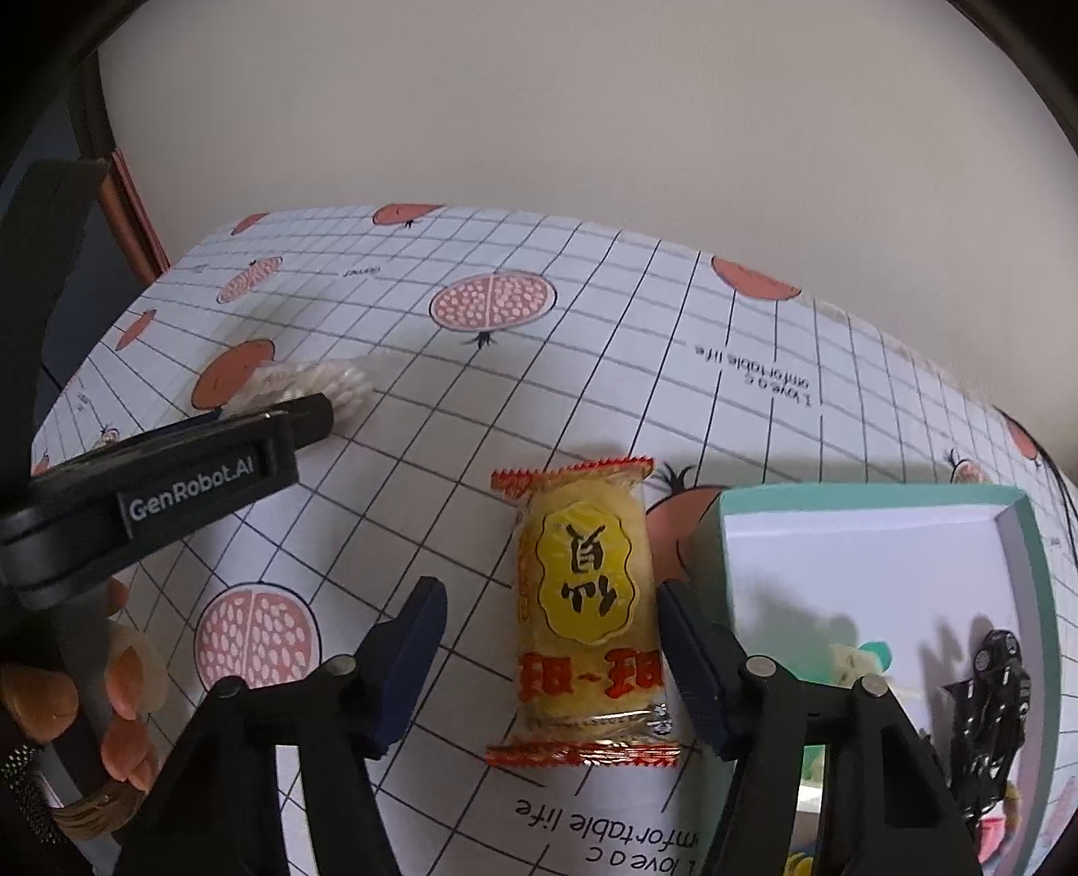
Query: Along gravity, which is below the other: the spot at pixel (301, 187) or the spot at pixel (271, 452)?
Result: The spot at pixel (301, 187).
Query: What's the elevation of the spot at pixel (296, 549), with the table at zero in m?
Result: ~0.000 m.
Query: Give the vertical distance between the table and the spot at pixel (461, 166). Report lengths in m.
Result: ~0.034 m.
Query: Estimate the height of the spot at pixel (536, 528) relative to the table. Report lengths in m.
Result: ~0.023 m.
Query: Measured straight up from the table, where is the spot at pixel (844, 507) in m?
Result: ~0.019 m.
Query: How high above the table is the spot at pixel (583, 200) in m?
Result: ~0.015 m.
